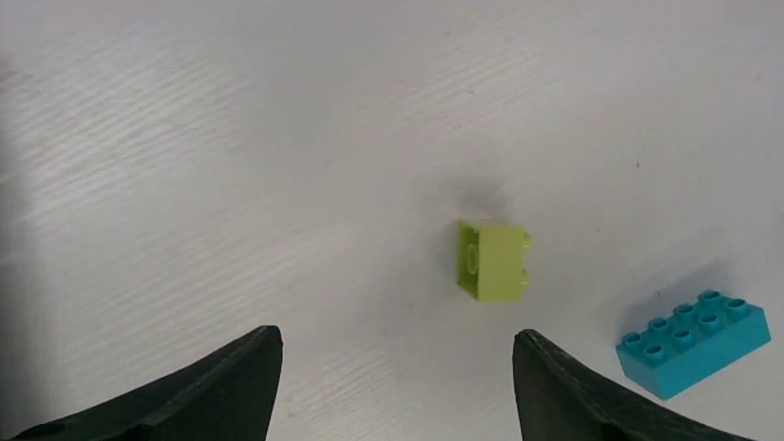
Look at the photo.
Which way, left or right, would the small yellow-green plastic lego brick seen at 495,262 travel in the picture if someone kicked it straight away from the long teal plastic lego brick seen at 694,340?
(A) left
(B) right

A

If something struck the long teal plastic lego brick seen at 694,340 on its left as seen in the photo, would the long teal plastic lego brick seen at 694,340 move toward the middle or the edge of the frame?
(A) the edge
(B) the middle

A

